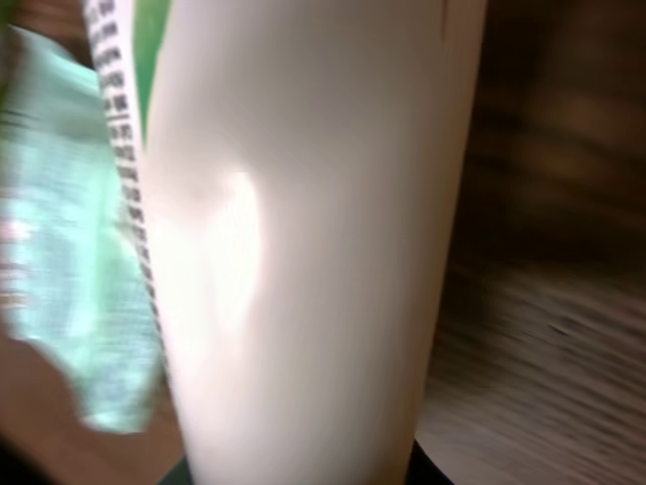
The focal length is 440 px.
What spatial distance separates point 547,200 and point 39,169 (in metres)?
0.14

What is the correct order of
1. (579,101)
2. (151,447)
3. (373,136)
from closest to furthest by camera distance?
(373,136) < (579,101) < (151,447)

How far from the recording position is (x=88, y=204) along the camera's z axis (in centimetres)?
13.0

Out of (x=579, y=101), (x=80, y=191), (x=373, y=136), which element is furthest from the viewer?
(x=80, y=191)

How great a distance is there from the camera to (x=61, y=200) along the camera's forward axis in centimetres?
13.4

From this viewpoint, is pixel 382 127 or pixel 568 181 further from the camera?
pixel 568 181

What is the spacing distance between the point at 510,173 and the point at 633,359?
0.161ft

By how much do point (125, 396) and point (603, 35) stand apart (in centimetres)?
17.4

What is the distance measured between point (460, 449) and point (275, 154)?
4.61 inches

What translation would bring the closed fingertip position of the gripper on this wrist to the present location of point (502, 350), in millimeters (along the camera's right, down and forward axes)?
(49, -7, 16)

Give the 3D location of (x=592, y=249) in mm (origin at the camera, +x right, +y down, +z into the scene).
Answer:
(56, 2, 92)

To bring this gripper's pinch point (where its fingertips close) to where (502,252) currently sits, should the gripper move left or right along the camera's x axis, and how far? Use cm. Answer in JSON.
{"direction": "right", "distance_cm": 4.5}

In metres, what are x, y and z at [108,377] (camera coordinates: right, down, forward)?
(-0.079, 0.050, 0.158)

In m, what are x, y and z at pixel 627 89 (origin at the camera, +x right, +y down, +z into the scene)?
(0.054, -0.027, 0.079)

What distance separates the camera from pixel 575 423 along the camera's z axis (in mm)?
110

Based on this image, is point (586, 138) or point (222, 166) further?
point (586, 138)

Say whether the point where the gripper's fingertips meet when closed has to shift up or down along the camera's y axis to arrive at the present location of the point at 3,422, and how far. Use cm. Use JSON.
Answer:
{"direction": "down", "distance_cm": 10.7}

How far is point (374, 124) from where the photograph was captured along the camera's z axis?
0.163 feet

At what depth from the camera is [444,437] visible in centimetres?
13.1

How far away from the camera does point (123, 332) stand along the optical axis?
5.71 inches

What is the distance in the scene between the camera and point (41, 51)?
142mm

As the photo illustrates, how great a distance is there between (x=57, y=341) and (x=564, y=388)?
0.17 m

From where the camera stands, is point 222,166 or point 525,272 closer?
point 222,166

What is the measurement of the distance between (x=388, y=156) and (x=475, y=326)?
7.5 centimetres

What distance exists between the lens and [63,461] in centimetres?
30.2

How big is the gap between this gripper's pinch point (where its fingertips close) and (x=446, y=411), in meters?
0.05

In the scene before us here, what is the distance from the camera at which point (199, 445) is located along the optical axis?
63mm
